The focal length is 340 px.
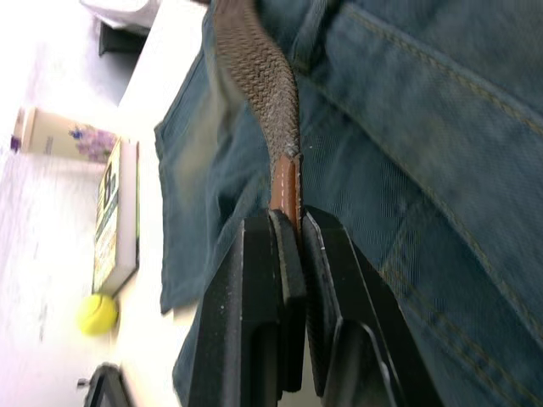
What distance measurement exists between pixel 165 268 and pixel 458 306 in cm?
32.3

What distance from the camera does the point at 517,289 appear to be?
4.11 inches

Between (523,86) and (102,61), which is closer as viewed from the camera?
(523,86)

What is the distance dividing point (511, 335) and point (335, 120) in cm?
12.4

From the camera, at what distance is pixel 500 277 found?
0.358ft

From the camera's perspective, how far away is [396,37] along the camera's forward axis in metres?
0.144

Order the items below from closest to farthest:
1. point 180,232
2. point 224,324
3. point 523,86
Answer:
point 224,324 → point 523,86 → point 180,232

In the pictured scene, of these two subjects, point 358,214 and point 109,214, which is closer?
point 358,214

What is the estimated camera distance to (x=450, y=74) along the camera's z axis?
12.5cm

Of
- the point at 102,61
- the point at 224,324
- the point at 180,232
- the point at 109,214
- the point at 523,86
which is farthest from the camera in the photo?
the point at 102,61

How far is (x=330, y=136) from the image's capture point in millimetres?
184

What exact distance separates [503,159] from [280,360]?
99mm

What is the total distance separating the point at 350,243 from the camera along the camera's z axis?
7.3cm

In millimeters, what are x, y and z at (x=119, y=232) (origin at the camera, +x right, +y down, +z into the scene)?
(-213, 42, 481)

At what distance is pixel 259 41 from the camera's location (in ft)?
0.478

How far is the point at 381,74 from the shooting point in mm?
151

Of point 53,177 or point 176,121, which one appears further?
point 53,177

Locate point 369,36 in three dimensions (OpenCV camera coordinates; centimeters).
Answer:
(4.9, -7.9, 15.6)

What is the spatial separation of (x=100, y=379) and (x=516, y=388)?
0.459 m

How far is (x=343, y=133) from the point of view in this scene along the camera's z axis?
0.178 meters

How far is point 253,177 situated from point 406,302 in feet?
0.436

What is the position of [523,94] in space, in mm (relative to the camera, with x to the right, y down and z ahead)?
(84, -36, 106)

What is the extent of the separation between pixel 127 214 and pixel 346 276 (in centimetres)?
49.0
